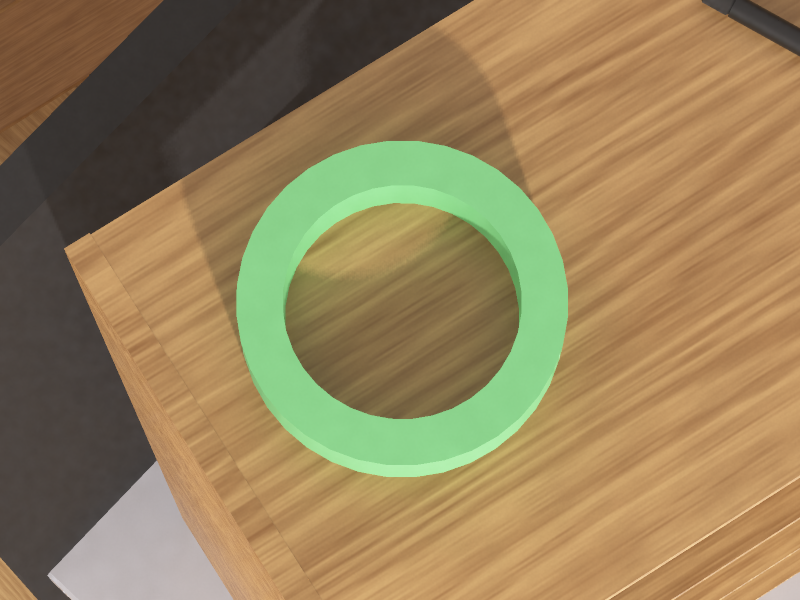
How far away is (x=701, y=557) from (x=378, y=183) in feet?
0.89

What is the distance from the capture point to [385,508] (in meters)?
1.06

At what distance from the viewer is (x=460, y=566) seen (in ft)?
3.46

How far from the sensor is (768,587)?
1654 millimetres

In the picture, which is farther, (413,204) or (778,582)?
(778,582)

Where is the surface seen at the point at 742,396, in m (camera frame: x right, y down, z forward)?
(0.111, 0.031, 1.065)

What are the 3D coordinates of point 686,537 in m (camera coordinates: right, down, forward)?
(0.092, 0.076, 1.056)

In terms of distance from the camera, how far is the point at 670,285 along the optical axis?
1073 mm

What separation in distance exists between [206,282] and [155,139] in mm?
138

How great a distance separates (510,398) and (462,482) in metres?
0.04

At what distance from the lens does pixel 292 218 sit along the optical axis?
3.454 ft

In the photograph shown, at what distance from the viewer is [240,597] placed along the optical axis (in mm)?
1519

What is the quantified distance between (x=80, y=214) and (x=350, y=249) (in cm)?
15.2

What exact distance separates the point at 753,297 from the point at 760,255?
0.01m

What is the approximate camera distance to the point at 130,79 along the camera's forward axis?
114.6cm

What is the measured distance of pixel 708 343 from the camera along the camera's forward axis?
1069mm

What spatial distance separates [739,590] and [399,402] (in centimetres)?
62.3

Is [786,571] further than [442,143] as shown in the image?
Yes

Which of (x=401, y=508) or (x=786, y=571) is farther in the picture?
(x=786, y=571)

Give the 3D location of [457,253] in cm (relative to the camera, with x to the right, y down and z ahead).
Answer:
(1.9, -1.5, 107.5)

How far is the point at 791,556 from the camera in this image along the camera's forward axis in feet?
5.44
